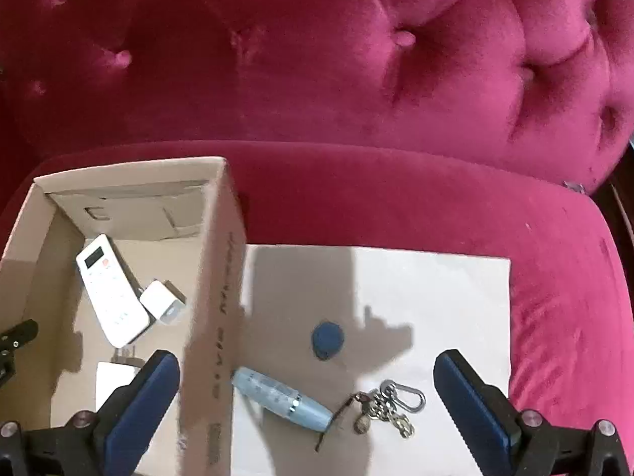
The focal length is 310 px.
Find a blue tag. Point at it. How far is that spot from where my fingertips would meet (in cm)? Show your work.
Where the fingertips would meet: pixel (311, 347), depth ≈ 12.9 cm
Blue tag: pixel (327, 339), depth ≈ 26.4 cm
Forward = object depth - fingertip depth = 26.4 - 12.9 = 13.5 cm
Right of the fingertips ≈ 1.5 cm
Down from the fingertips ≈ 3.1 cm
Distance = sqrt(forward^2 + right^2 + down^2) = sqrt(13.5^2 + 1.5^2 + 3.1^2) = 13.9 cm
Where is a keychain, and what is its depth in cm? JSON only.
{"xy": [393, 407], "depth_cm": 24.1}
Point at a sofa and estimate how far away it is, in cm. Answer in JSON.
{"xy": [364, 64], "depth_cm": 29.4}
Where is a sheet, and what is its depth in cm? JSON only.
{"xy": [455, 286], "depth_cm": 28.0}
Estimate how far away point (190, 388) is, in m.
0.148
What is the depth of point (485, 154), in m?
0.364
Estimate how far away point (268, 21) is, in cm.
25.4
